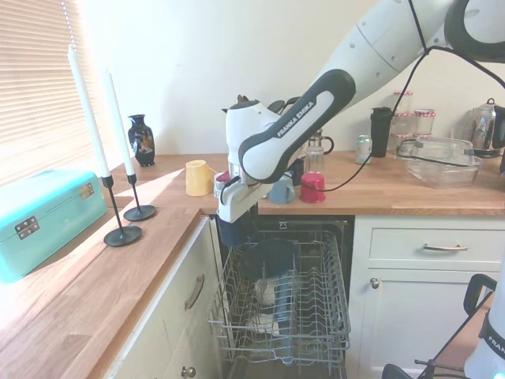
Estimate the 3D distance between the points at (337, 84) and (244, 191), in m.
0.334
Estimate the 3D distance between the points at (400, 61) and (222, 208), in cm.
45.1
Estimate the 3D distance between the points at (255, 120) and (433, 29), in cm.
34.2
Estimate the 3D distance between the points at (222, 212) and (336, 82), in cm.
37.9
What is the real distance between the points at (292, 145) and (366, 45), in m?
0.192
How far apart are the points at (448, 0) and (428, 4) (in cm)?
3.2
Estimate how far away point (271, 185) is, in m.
0.847
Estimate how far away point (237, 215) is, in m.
0.739
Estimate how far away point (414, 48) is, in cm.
47.2
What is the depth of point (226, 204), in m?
0.709
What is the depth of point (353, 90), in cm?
50.0
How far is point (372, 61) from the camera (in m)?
0.487
